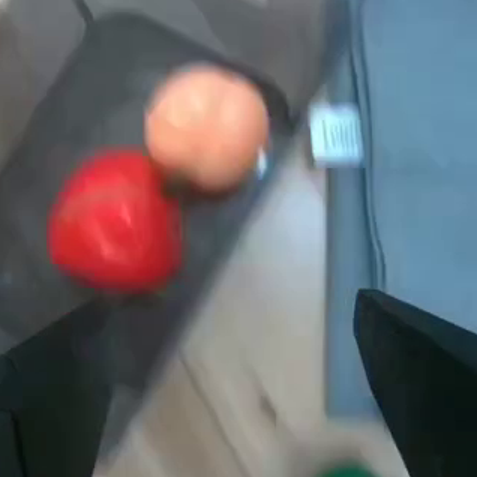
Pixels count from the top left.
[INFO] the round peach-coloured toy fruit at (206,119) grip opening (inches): 2
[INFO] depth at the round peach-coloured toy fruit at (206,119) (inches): 8
